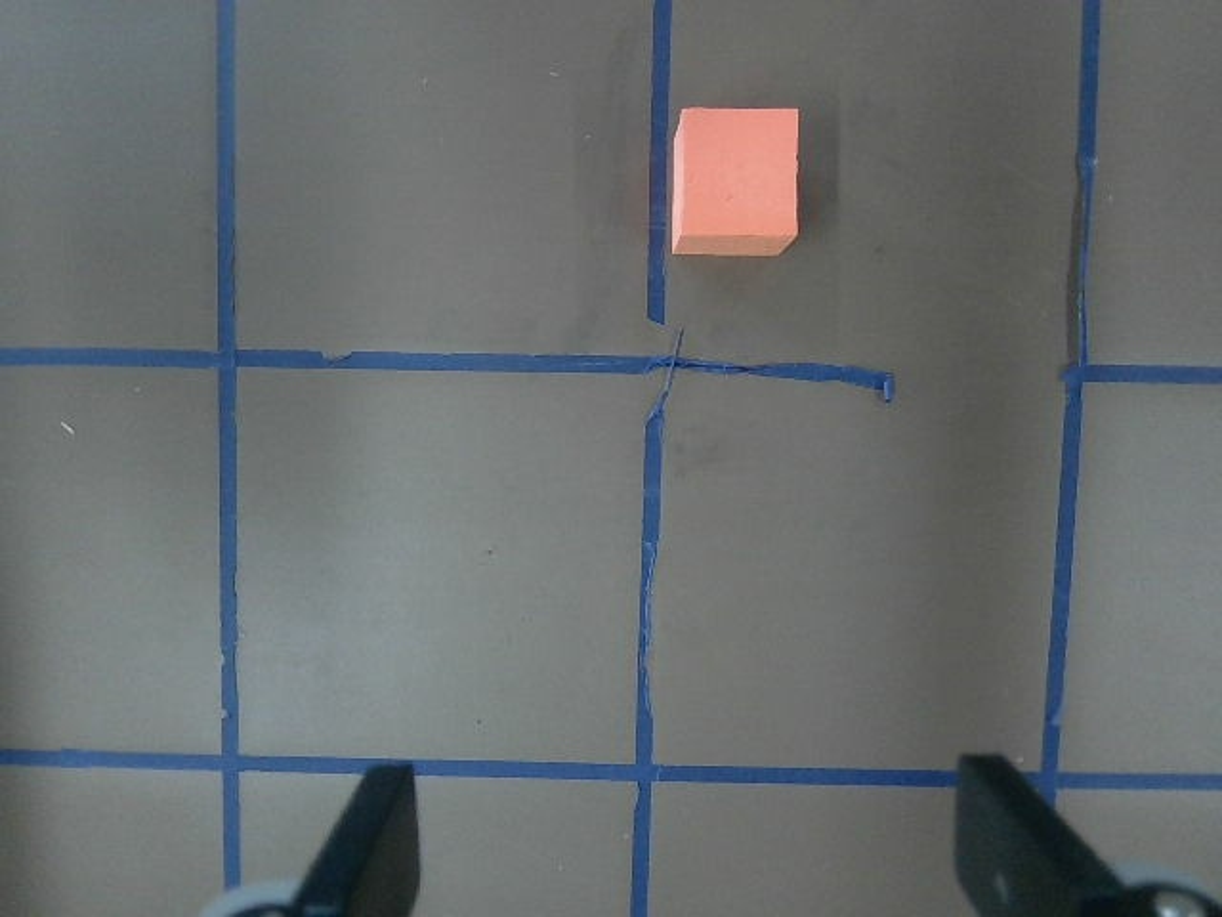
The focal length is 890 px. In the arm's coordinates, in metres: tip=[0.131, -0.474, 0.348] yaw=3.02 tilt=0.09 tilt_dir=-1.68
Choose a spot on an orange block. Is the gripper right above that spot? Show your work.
Orange block: pixel (736, 153)
Going straight down, the gripper lands at: (643, 556)
Offset right in the image ≈ 0.047 m
Offset up in the image ≈ 0.202 m
Image right, in the arm's axes = (cos(yaw), sin(yaw)) = (cos(3.02), sin(3.02)) = (-0.993, 0.121)
Image up, in the arm's axes = (-sin(yaw), cos(yaw)) = (-0.121, -0.993)
Move = offset right × image right + offset up × image up = 0.047 × (-0.993, 0.121) + 0.202 × (-0.121, -0.993) = (-0.071, -0.195) m
Target = tip + move = (0.131, -0.474) + (-0.071, -0.195) = (0.060, -0.669) m
Length of the move = √((-0.071)² + (-0.195)²) = 0.208 m
Lined up (within 0.02 m)? 0.208 ≥ 0.02, so no
